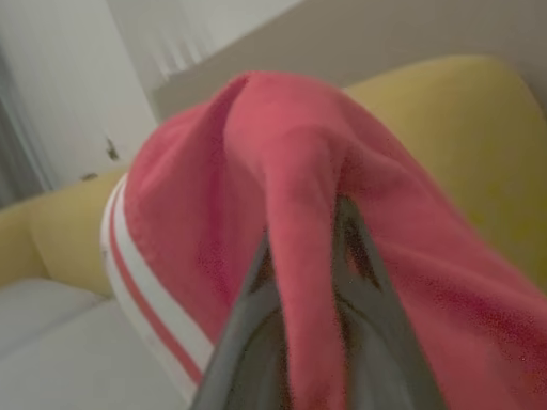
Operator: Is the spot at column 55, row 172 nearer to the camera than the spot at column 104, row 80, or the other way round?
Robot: spot at column 104, row 80
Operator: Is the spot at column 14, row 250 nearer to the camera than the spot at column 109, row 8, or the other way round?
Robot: spot at column 109, row 8
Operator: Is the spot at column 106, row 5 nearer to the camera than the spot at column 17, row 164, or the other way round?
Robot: spot at column 106, row 5
